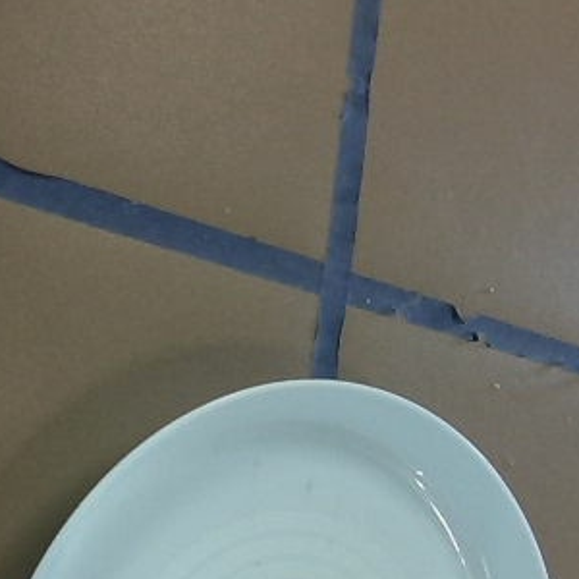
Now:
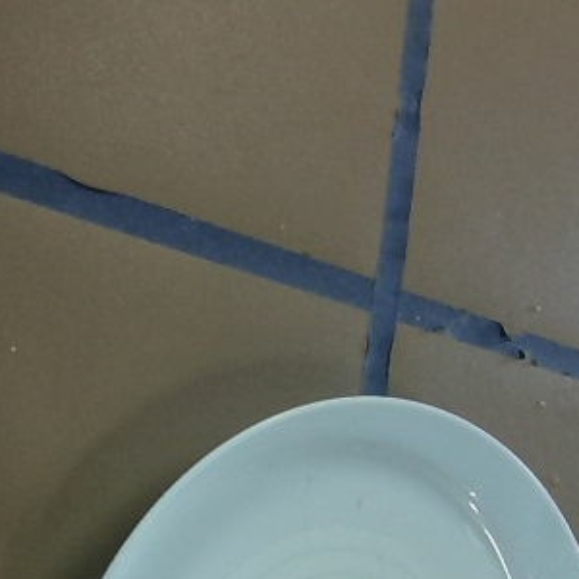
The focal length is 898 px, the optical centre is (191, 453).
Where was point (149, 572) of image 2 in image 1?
[90, 558]
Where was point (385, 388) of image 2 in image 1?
[334, 371]
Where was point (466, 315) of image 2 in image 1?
[417, 297]
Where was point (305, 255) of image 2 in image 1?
[251, 239]
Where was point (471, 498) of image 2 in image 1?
[423, 482]
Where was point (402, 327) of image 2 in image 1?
[352, 309]
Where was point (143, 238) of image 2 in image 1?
[83, 222]
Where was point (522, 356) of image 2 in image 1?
[475, 338]
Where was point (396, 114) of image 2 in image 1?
[345, 96]
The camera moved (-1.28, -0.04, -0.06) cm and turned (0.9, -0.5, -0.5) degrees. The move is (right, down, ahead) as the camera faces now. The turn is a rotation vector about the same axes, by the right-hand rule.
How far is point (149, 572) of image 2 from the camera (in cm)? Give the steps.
Match in image 1: (90, 558)
Lens distortion: small
Corrected for the turn = (90, 558) rotated by (-0.9, 0.5, 0.5) degrees = (97, 571)
Parallax in x = 97 - 149 = -52 px
Pixels from centre = 97 - 191 = -94 px
Depth = (focal length * move right - pixels from centre * move ahead) / parallax = (898 * (-1.28) - (-94) * (-0.06)) / (-52) = (-1149.44 - 5.64) / (-52) = -1155.08 / (-52) = 22.2 cm
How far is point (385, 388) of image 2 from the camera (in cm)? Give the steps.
Match in image 1: (334, 371)
Lens distortion: small
Corrected for the turn = (334, 371) rotated by (-0.9, 0.5, 0.5) degrees = (343, 386)
Parallax in x = 343 - 385 = -42 px
Pixels from centre = 343 - 191 = 152 px
Depth = (focal length * move right - pixels from centre * move ahead) / parallax = (898 * (-1.28) - 152 * (-0.06)) / (-42) = (-1149.44 - (-9.12)) / (-42) = -1140.32 / (-42) = 27.2 cm
